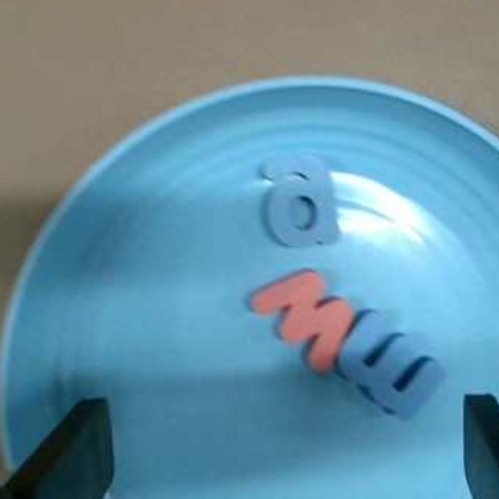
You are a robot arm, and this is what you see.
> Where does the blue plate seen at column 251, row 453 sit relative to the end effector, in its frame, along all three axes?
left: 1.6 cm, then down: 3.8 cm, then forward: 4.0 cm
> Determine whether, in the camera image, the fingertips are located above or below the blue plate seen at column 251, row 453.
above
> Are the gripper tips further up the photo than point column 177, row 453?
yes
